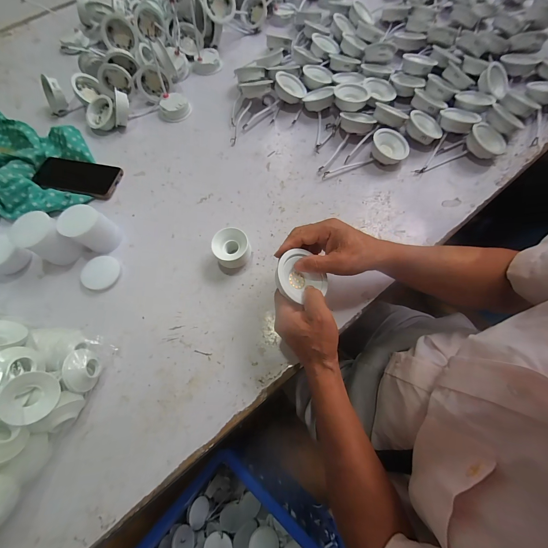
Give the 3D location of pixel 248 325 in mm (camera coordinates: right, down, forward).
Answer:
(-39, 80, 413)

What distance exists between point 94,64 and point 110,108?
0.115 meters

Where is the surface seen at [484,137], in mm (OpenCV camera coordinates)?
(388, -251, 495)

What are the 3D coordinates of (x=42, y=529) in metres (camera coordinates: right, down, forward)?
(-0.283, 0.312, 0.325)

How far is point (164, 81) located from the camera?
594 mm

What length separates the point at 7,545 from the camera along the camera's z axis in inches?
12.59

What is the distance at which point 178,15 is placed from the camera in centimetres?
65.0

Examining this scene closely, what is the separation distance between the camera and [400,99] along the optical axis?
0.567 metres

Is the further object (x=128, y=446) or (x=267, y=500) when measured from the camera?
(x=267, y=500)

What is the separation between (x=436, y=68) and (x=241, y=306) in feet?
2.081

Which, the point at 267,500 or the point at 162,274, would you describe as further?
the point at 267,500

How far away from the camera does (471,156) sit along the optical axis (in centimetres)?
50.5

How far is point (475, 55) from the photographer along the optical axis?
0.590 metres

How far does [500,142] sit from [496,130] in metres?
0.026

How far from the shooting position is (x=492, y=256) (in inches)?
13.85

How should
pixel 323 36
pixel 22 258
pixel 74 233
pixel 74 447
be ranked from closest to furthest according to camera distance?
pixel 74 447 < pixel 74 233 < pixel 22 258 < pixel 323 36

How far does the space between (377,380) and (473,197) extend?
361 millimetres

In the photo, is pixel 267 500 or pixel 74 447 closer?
pixel 74 447

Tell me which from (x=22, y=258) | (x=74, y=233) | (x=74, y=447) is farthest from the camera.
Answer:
(x=22, y=258)

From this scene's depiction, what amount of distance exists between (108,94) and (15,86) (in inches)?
10.81

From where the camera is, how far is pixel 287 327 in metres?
0.311

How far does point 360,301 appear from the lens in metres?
0.415

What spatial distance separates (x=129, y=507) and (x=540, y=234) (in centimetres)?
100.8
